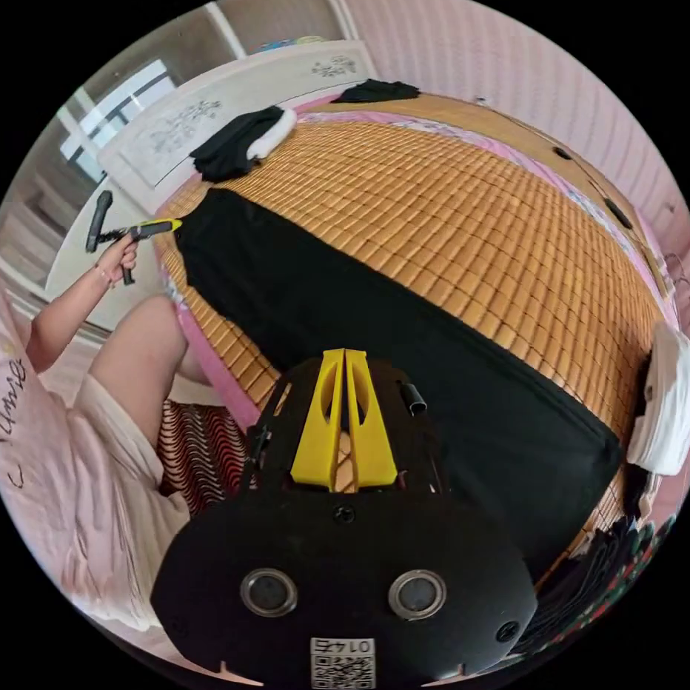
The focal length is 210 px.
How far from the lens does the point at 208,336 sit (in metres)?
0.264

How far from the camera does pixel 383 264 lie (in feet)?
0.782

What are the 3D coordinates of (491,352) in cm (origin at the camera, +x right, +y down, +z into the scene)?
(15.0, 0.7, 18.0)

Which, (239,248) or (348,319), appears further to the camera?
(239,248)

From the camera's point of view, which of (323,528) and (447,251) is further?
(447,251)

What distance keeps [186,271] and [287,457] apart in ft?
1.425

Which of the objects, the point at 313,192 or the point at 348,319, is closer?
the point at 348,319

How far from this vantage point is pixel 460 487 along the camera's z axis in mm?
148

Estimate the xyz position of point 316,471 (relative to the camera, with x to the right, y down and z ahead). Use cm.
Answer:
(-0.9, 4.0, 5.8)

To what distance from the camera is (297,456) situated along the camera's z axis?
0.204 ft

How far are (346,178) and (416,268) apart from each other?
25.8 cm

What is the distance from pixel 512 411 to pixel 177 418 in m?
0.477

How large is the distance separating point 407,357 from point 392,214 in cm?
21.9

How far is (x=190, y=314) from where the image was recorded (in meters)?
0.290

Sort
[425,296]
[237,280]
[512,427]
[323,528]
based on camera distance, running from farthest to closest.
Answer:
[237,280]
[425,296]
[512,427]
[323,528]

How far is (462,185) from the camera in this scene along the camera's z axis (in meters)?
0.270

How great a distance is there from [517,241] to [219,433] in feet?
1.980

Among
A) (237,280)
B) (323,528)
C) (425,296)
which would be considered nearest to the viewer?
(323,528)

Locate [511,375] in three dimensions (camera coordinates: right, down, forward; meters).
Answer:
(0.168, 0.030, 0.168)

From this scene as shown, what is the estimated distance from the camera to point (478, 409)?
16.6cm

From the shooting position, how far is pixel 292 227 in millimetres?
293

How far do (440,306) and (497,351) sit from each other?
7.7cm

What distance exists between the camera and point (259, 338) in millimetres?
241
